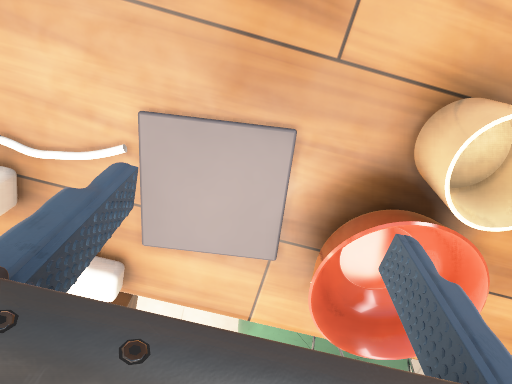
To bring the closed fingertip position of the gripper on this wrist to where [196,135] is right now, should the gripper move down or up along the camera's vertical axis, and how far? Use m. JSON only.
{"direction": "up", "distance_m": 0.051}

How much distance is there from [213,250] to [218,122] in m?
0.10

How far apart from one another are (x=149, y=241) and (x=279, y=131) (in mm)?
136

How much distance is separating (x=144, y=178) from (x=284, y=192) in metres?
0.10

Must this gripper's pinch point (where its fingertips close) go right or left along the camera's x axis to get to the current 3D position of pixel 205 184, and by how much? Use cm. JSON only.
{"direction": "left", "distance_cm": 4.1}

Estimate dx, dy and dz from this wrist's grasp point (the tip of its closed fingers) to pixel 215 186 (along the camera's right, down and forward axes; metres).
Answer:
(-0.033, -0.016, 0.109)

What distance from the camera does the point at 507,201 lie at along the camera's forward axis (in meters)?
0.22

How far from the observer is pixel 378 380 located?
0.204 ft

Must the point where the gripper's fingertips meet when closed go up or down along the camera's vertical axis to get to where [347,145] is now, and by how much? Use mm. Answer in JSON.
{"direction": "up", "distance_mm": 45}

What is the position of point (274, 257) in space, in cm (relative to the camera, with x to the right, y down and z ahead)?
(1.5, 5.3, 28.5)

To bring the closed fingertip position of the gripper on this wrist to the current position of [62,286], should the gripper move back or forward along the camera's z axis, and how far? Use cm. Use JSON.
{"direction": "back", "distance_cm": 5.5}

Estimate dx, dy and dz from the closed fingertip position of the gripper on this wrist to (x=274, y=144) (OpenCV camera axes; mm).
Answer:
(9, -45, 93)

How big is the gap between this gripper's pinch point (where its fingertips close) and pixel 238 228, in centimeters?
12.5

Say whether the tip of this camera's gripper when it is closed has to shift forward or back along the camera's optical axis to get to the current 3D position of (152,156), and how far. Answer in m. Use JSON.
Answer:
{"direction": "forward", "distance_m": 0.101}

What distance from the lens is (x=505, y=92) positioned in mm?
229

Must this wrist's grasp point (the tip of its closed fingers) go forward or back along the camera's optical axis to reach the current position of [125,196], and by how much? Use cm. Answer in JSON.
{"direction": "back", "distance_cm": 1.8}

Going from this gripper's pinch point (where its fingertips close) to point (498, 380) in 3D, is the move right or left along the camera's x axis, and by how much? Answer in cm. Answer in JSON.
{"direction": "right", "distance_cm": 5.7}

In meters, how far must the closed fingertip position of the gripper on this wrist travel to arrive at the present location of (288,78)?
0.12

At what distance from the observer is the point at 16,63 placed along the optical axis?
235mm

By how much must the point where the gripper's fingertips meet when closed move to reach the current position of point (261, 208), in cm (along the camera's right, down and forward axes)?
(0.1, 0.0, 11.5)
